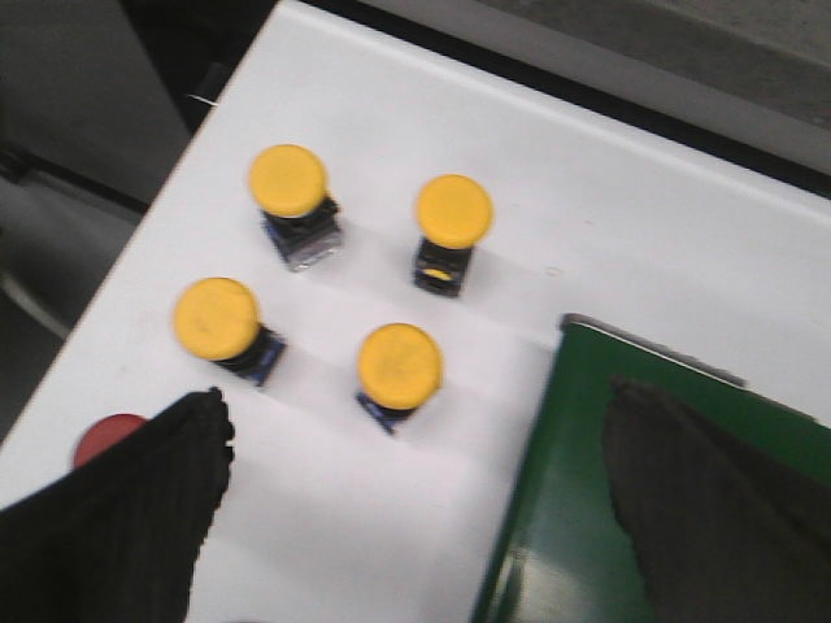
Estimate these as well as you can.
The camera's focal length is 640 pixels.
the yellow button at 399,360 broader than 20 millimeters
=> Yes.
